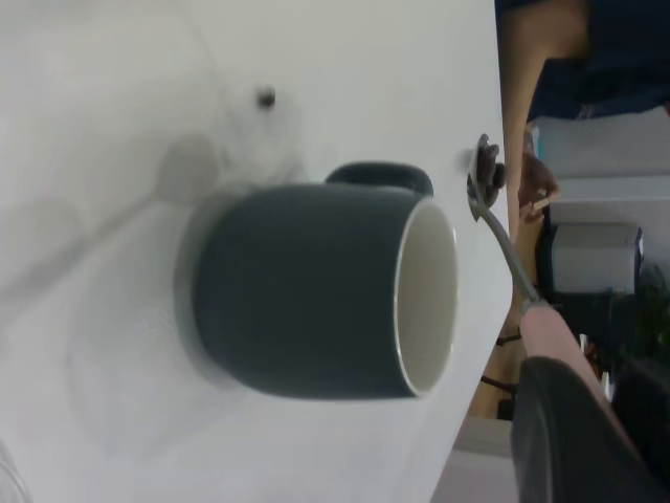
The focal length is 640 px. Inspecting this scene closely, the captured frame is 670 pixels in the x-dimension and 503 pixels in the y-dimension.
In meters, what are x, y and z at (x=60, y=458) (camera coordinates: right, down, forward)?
(-0.092, 0.065, 0.211)

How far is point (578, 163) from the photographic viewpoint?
5.030ft

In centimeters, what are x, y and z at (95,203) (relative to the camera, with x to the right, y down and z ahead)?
(-8.4, -1.9, 22.1)

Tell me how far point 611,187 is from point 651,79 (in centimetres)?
54.8

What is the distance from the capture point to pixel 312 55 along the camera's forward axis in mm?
355

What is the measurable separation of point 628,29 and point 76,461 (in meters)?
0.980

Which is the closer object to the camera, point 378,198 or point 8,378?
point 8,378

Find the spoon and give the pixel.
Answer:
[503, 246]

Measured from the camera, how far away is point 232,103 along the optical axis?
290 millimetres

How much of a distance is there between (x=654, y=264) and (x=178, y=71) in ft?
11.798

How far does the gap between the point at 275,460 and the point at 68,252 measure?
16.6 cm

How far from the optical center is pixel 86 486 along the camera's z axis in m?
0.220

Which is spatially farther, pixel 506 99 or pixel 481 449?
pixel 481 449

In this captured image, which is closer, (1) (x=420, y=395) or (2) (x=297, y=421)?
(1) (x=420, y=395)

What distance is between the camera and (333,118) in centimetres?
37.7

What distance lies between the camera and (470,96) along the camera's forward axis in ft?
2.126

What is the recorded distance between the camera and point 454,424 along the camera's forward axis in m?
0.634

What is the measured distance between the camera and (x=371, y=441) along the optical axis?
1.439 feet
